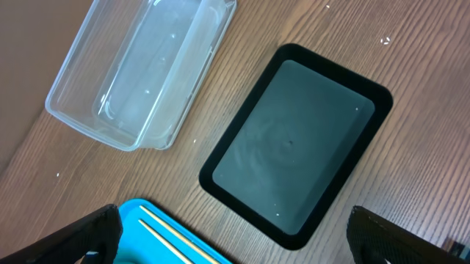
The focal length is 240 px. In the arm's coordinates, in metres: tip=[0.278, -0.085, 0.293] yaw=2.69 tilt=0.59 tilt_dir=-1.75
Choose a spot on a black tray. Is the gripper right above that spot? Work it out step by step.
Black tray: at (294, 147)
Going straight down, the gripper lands at: (267, 177)
Offset right in the image ≈ 0.045 m
Offset up in the image ≈ 0.050 m
Image right, in the arm's axes = (cos(yaw), sin(yaw)) = (cos(2.69), sin(2.69)) = (-0.900, 0.436)
Image up, in the arm's axes = (-sin(yaw), cos(yaw)) = (-0.436, -0.900)
Move = offset right × image right + offset up × image up = 0.045 × (-0.900, 0.436) + 0.050 × (-0.436, -0.900) = (-0.062, -0.025) m
Target = tip + move = (0.278, -0.085) + (-0.062, -0.025) = (0.216, -0.110) m
Length of the move = √((-0.062)² + (-0.025)²) = 0.067 m
Lined up (within 0.02 m)? 0.067 ≥ 0.02, so no
